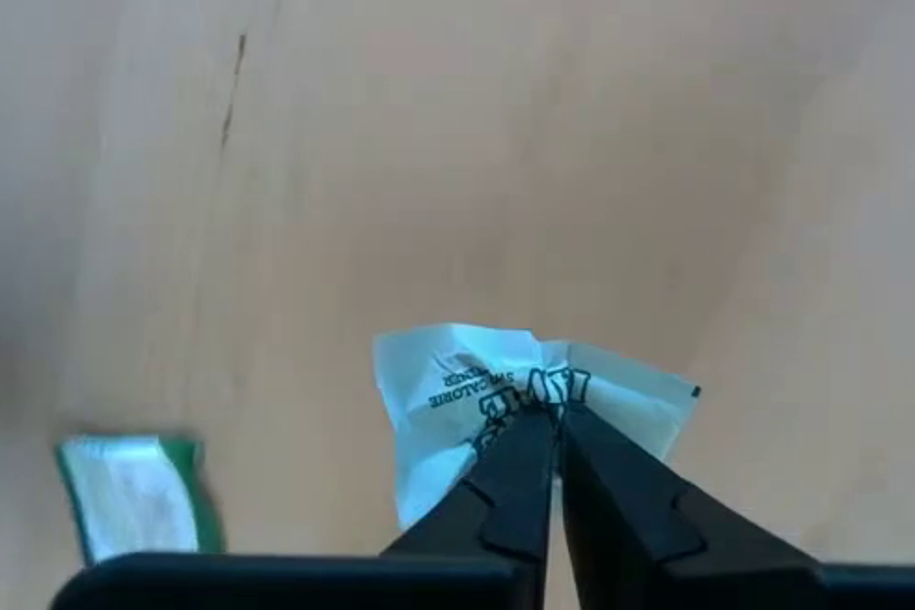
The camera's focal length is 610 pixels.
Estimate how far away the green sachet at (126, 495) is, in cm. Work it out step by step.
Physical size ≈ 3.8 cm
Edge pixels: (69, 501), (204, 487)
Size in the image = √((204 - 69)² + (501 - 487)²) = 136 px
Distance = focal length · physical size / size in the image = 610 · 3.8 / 136 = 17.0 cm
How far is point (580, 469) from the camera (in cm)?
8.5
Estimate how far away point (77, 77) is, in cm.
13.0
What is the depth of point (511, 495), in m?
0.071
